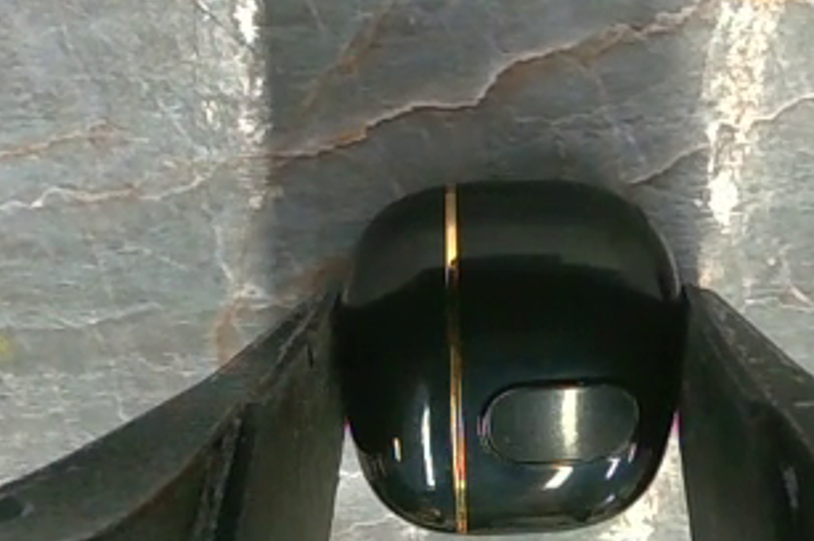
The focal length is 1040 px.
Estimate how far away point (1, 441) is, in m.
0.161
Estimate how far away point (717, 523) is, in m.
0.124
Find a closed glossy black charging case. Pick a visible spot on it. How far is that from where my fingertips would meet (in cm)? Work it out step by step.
Where the fingertips would meet: at (512, 316), depth ≈ 14.9 cm
Closed glossy black charging case: at (526, 306), depth ≈ 12.5 cm
Ahead = object depth − fingertip depth = 12.5 − 14.9 = -2.4 cm
Right of the fingertips ≈ 0.2 cm
Down from the fingertips ≈ -0.4 cm
Total distance = √(ahead² + right² + down²) = √((-2.4)² + 0.2² + (-0.4)²) = 2.4 cm
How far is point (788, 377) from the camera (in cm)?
11.2
